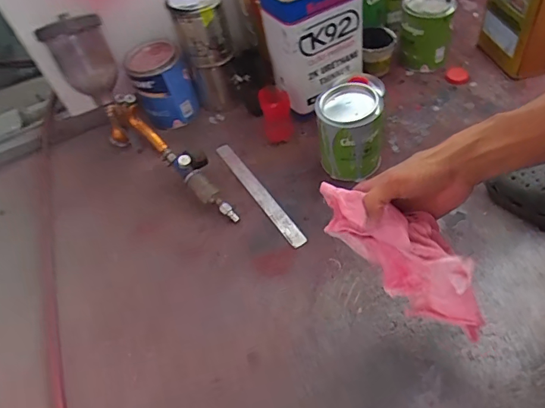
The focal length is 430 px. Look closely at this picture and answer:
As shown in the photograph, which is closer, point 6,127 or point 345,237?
point 345,237

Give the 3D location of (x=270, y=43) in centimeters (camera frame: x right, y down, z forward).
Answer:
(-0.2, -29.0, 78.1)

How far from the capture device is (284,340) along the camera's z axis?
1.952ft

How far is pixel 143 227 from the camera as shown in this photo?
776mm

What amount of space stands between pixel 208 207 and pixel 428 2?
630 mm

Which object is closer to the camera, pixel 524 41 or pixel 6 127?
pixel 524 41

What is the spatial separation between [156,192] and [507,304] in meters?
0.617

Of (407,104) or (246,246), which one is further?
(407,104)

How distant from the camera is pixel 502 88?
85.9cm

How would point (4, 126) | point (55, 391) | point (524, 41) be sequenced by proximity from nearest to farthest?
1. point (55, 391)
2. point (524, 41)
3. point (4, 126)

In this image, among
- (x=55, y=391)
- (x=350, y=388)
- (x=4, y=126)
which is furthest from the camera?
(x=4, y=126)

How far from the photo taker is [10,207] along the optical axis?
0.870 m

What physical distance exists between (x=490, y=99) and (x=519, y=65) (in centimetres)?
12.5

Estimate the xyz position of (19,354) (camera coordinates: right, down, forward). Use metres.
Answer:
(-0.359, 0.217, 0.675)

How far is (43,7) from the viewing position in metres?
0.789

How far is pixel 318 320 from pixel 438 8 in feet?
2.242

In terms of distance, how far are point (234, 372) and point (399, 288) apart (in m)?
0.246

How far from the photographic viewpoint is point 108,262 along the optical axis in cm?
74.0

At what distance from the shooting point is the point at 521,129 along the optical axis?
0.398 metres

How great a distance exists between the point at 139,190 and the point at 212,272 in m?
0.243

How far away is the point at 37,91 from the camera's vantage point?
114.4 centimetres

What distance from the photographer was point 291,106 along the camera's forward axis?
833mm

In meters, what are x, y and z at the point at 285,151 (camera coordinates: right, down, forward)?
(0.027, -0.103, 0.839)
